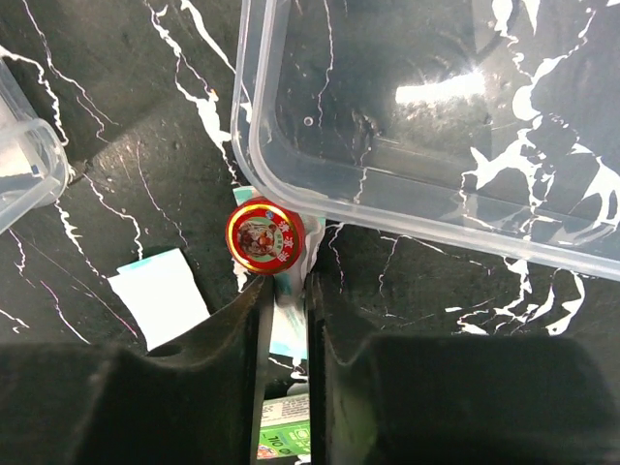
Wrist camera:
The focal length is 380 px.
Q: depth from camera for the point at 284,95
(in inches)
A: Maybe 4.3 inches.
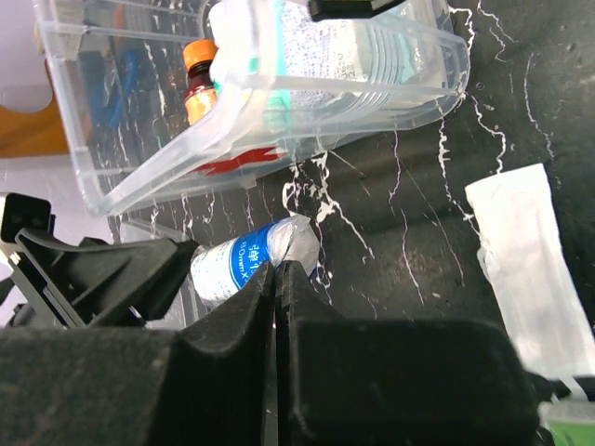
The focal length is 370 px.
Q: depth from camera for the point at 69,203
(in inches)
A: Maybe 27.4 inches.
